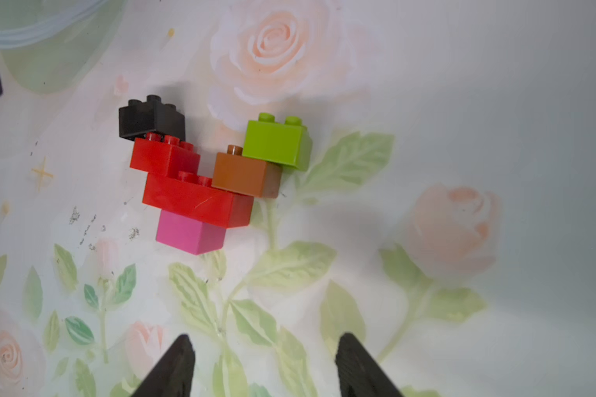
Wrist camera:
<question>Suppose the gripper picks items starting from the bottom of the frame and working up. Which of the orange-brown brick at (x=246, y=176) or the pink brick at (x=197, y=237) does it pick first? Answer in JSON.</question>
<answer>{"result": "the pink brick"}</answer>
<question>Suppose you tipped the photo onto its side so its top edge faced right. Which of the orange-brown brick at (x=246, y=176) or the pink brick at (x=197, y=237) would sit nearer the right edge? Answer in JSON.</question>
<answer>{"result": "the orange-brown brick"}</answer>
